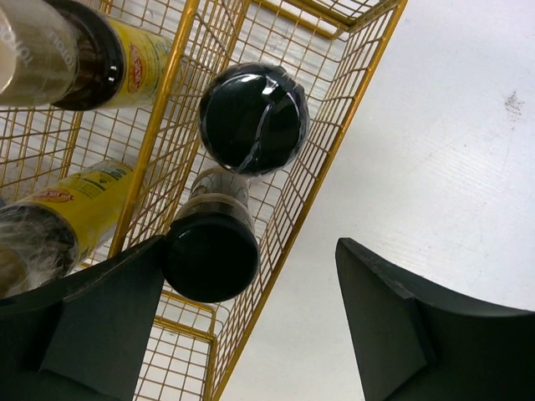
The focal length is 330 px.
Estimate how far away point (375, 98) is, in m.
0.256
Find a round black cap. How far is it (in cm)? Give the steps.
Position in the image: (253, 109)
Edge pixels: (254, 63), (254, 175)
Span in pixels = 175 − 63 = 112 px
Physical span ≈ 3.9 cm
Depth = focal length × physical span / span in pixels = 330 × 3.9 / 112 = 11.5 cm
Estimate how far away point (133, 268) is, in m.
0.112
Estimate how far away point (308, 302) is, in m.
0.306
